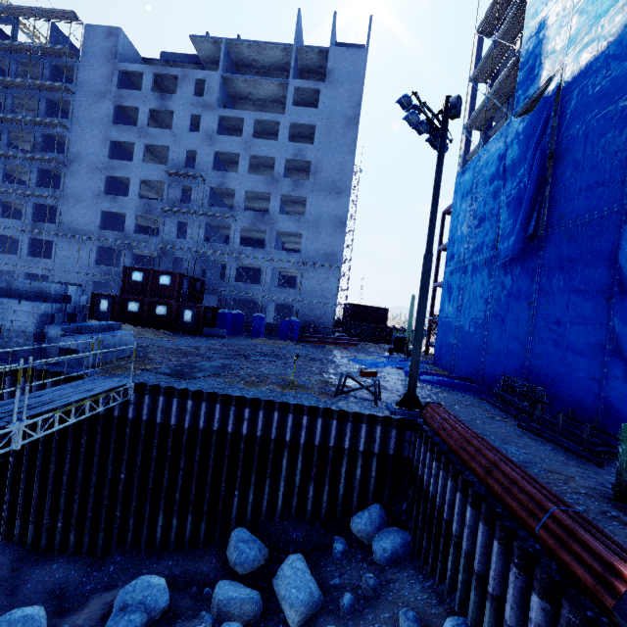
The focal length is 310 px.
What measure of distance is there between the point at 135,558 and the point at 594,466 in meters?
14.2

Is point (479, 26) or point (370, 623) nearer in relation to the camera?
point (370, 623)

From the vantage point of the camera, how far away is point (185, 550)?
1073 centimetres

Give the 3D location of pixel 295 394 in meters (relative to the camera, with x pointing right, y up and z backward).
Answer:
(-0.69, -3.10, -12.01)

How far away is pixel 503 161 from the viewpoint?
61.7 ft

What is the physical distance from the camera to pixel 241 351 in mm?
21469

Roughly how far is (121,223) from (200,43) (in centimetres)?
2292

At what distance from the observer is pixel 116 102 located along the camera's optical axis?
35.3 m

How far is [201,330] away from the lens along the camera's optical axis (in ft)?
88.9

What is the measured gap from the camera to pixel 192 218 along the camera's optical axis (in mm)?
35000

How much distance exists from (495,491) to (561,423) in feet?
20.9

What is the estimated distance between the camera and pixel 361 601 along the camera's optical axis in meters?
7.82

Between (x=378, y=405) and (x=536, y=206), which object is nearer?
(x=378, y=405)

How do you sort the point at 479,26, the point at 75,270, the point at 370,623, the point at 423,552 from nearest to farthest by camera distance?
1. the point at 370,623
2. the point at 423,552
3. the point at 479,26
4. the point at 75,270

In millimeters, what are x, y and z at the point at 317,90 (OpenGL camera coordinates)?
(500, 25260, -35531)

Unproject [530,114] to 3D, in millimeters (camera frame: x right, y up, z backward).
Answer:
(11551, 10612, -16688)

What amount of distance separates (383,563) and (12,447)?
951cm

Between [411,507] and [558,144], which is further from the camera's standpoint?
[558,144]

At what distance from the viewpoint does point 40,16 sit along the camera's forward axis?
35.1m

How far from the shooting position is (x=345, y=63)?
3441 cm

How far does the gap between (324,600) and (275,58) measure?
155 ft

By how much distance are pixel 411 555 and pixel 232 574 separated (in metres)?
5.40

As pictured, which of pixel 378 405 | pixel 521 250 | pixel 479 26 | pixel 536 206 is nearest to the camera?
pixel 378 405
